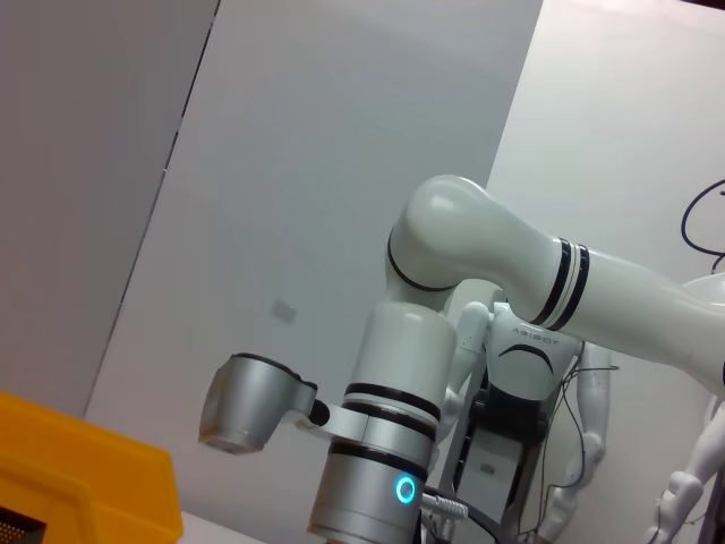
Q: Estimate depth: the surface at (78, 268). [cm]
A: 77.2
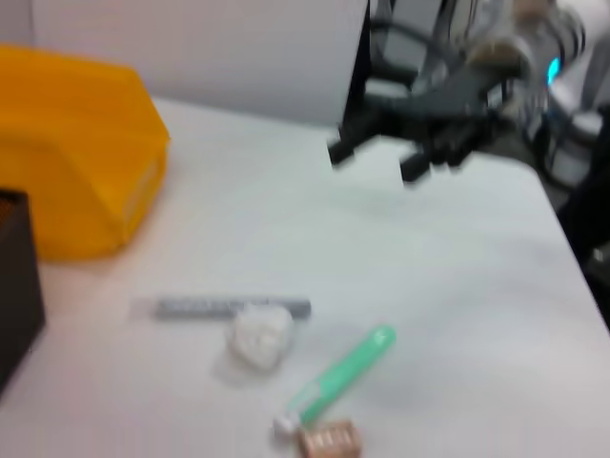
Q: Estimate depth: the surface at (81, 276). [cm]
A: 44.2
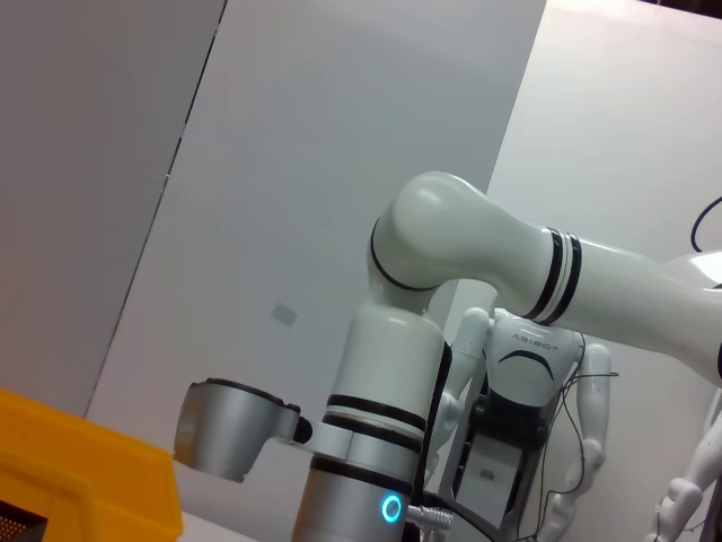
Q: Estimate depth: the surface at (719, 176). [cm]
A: 260.3
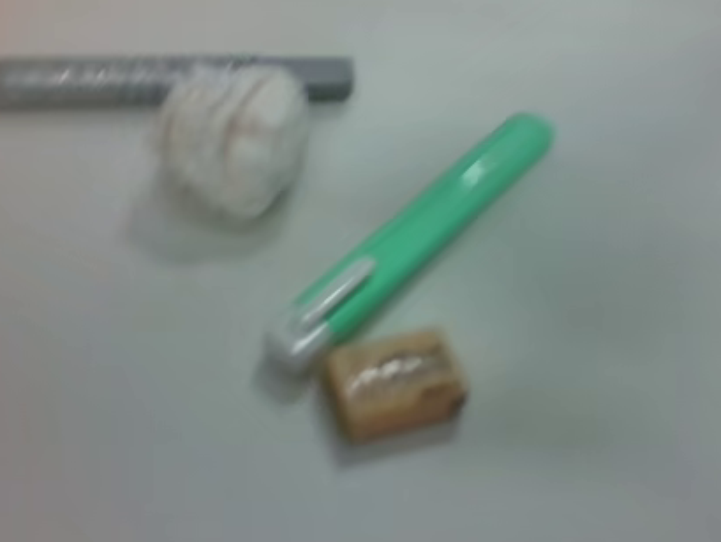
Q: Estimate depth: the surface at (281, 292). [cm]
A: 29.9
